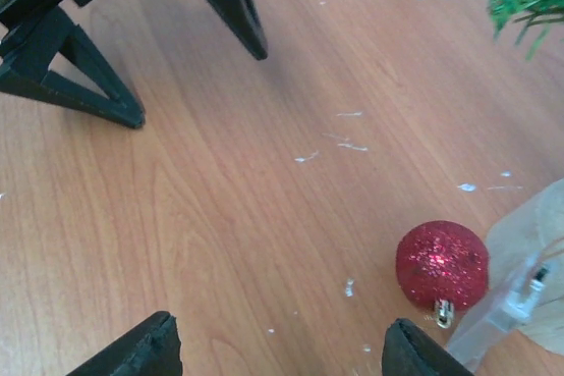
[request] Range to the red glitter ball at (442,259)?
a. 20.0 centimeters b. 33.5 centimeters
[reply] a. 20.0 centimeters
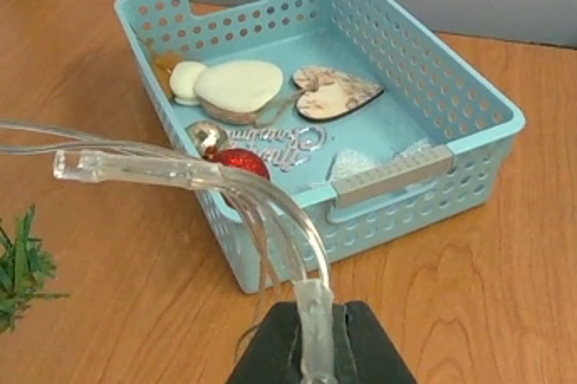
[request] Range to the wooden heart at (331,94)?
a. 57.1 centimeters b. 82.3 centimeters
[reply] a. 57.1 centimeters
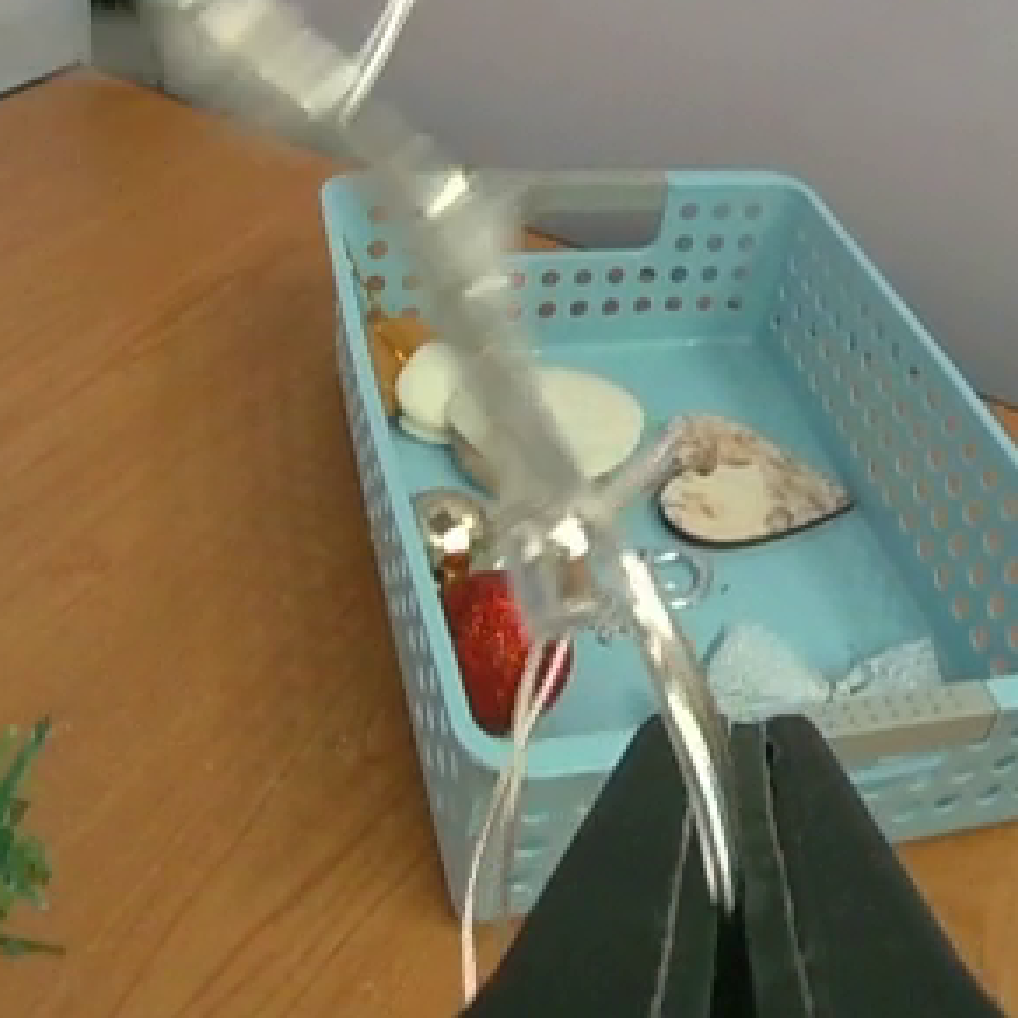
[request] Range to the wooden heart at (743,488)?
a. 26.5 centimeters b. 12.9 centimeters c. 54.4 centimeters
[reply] c. 54.4 centimeters
